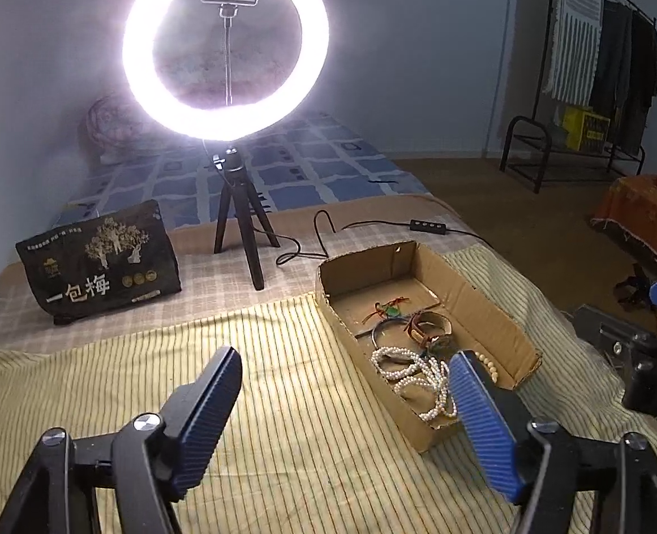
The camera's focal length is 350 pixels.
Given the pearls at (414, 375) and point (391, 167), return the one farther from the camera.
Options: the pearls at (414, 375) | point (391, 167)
point (391, 167)
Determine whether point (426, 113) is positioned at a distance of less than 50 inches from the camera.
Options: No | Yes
No
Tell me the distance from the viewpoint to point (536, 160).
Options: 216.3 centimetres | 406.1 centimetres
216.3 centimetres
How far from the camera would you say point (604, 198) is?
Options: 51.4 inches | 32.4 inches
51.4 inches
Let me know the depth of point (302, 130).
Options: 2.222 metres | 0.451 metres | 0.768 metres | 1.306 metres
1.306 metres
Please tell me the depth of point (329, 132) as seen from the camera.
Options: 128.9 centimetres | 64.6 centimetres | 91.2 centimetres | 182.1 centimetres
128.9 centimetres
